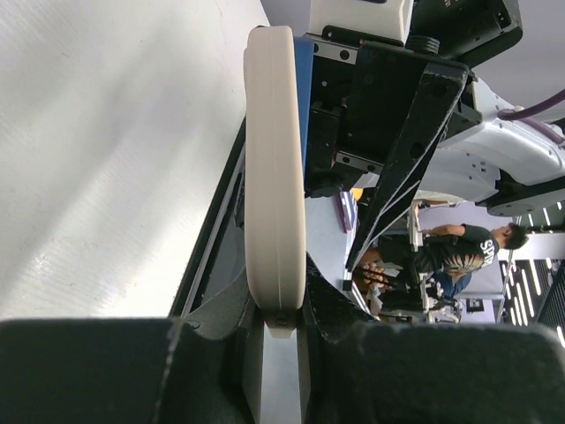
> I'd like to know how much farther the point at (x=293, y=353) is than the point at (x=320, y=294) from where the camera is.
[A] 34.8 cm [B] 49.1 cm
B
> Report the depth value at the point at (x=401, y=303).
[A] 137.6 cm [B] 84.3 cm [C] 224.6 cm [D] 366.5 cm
D
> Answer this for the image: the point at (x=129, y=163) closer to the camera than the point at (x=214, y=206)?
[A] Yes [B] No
A
